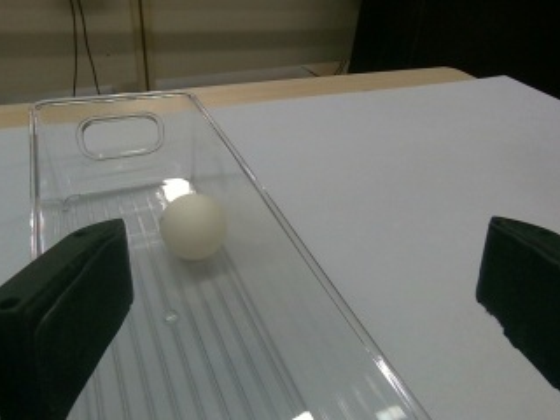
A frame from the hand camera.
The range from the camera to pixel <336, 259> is 25.9 cm.
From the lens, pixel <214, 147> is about 23.5 cm away.
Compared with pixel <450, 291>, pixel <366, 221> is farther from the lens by 4.3 cm.
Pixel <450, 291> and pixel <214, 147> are 17.9 cm apart.
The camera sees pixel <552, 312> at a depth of 7.3 cm.
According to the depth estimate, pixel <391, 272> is 25.8 cm from the camera.
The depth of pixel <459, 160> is 38.9 cm.
